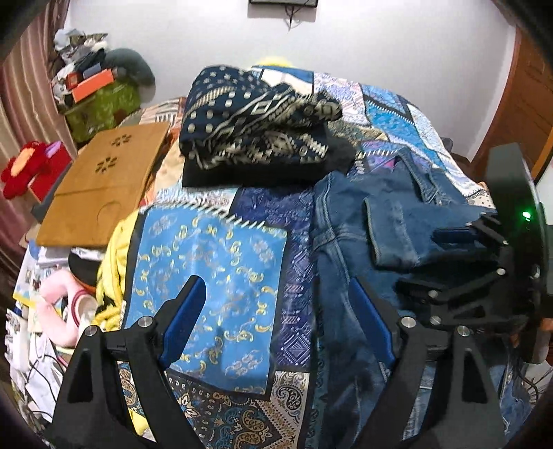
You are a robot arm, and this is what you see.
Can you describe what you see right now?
I see a bed or table covered with patchwork fabric, with a denim garment, patterned cloths and a brown board on it, clutter to the left, and black robot grippers in front.
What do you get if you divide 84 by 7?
Dividing 84 by 7 gives 12.
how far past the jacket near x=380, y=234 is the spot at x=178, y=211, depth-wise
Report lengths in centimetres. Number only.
3.7
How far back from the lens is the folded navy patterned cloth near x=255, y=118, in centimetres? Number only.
21.9
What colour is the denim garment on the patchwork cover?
Dark blue
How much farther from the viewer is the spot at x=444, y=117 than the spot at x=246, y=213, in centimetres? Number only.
96.2
